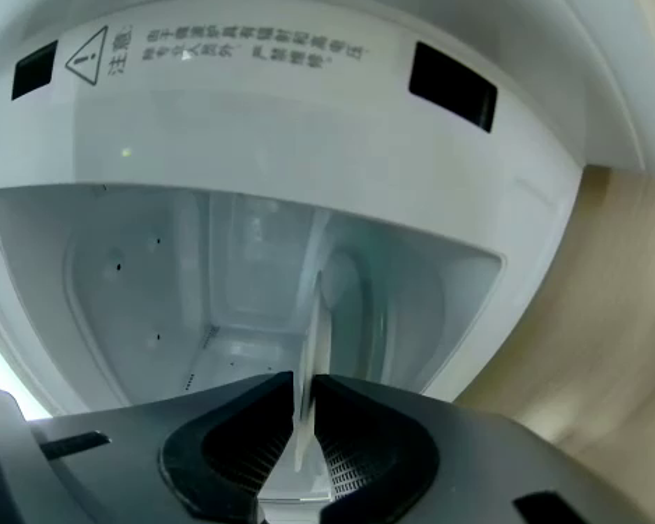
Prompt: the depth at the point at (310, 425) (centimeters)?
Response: I'd estimate 10.3 centimeters.

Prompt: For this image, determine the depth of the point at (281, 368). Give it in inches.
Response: The point at (281, 368) sits about 12.9 inches away.

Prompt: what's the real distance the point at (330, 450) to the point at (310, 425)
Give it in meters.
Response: Roughly 0.019 meters.

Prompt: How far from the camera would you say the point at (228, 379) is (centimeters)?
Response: I'd estimate 27.7 centimeters.

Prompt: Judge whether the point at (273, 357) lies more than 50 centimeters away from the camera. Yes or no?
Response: no

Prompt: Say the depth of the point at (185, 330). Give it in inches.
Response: Depth: 9.9 inches.

